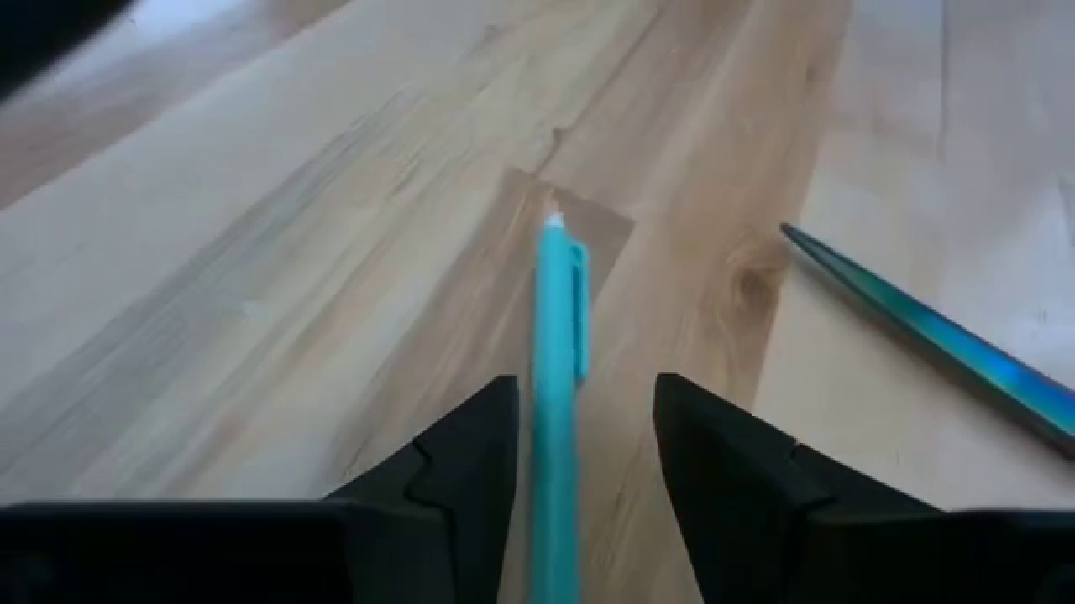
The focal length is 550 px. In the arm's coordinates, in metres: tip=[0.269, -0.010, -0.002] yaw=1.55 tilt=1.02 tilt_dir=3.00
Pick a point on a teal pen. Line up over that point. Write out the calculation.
Teal pen: pixel (558, 386)
Going straight down, the gripper lands at: (581, 419)
Error right in the image ≈ -0.005 m
Error up in the image ≈ 0.006 m
Image right, in the arm's axes = (cos(yaw), sin(yaw)) = (cos(1.55), sin(1.55)) = (0.021, 1.000)
Image up, in the arm's axes = (-sin(yaw), cos(yaw)) = (-1.000, 0.021)
Move = error right × image right + error up × image up = -0.005 × (0.021, 1.000) + 0.006 × (-1.000, 0.021) = (-0.006, -0.005) m
Goal = tip + move = (0.269, -0.010) + (-0.006, -0.005) = (0.263, -0.015) m
Length of the move = √((-0.006)² + (-0.005)²) = 0.008 m
Lined up before moving (within 0.02 m)? 0.008 < 0.02, so yes
